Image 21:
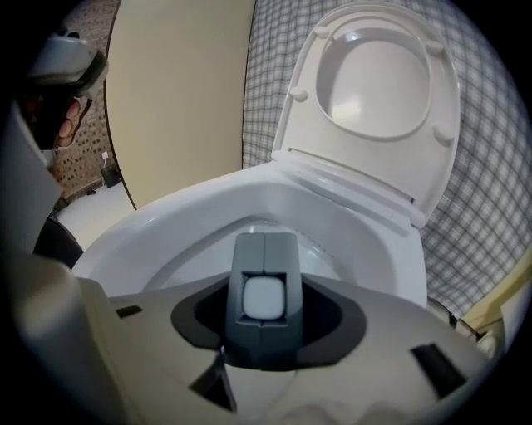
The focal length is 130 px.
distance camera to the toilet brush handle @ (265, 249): 0.092 metres
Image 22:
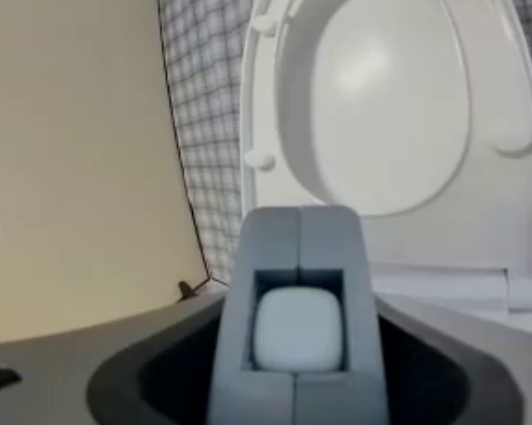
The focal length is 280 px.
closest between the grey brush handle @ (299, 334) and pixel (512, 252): the grey brush handle @ (299, 334)
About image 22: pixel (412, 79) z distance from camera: 0.273 metres
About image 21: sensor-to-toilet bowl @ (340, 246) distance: 0.207 metres
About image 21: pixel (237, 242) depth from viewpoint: 0.096 metres
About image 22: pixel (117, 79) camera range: 0.865 metres
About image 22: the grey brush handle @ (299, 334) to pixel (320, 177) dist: 0.327 metres
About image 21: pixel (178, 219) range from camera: 0.155 metres
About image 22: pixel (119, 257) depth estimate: 0.947 metres
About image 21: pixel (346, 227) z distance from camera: 0.194 metres
